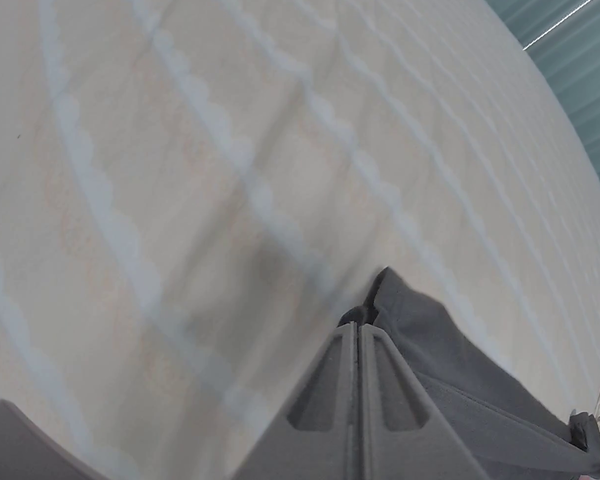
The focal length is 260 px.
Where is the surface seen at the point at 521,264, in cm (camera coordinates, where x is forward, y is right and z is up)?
(22.4, 24.6, -3.8)

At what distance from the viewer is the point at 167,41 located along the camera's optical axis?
0.146 m

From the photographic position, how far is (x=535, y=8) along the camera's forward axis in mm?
530

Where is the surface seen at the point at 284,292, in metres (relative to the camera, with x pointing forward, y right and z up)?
(0.144, -0.009, -0.029)

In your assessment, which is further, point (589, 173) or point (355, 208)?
point (589, 173)

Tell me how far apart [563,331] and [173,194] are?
473 millimetres

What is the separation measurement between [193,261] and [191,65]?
0.131m

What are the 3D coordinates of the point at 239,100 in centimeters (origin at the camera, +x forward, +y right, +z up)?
(15.5, -4.3, 9.0)

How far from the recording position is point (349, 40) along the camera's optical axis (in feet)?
0.678

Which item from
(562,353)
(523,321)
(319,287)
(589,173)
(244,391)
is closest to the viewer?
(244,391)

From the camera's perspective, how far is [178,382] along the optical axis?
4.65 inches

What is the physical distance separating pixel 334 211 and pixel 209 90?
115 mm

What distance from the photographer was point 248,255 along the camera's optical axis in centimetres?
14.2

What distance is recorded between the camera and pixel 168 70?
144 millimetres

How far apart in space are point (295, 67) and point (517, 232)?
298 mm

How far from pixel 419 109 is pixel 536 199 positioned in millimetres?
247

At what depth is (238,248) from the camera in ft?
0.461

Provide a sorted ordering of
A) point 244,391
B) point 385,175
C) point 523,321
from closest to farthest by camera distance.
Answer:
point 244,391, point 385,175, point 523,321

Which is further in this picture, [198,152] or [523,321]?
[523,321]

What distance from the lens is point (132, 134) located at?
0.428 feet

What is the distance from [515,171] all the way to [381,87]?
0.233m

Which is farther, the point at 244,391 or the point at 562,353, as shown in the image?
the point at 562,353

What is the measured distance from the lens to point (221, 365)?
0.416 feet
